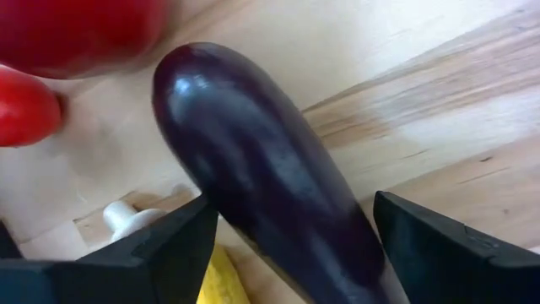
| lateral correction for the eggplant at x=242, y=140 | Left |
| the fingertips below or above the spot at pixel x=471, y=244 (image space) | Above |
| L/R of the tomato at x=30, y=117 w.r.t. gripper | Left |
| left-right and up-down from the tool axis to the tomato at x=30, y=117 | 113 mm to the left, 31 mm up |
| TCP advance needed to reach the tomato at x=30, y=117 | 17 mm |
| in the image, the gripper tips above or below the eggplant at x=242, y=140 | Below |
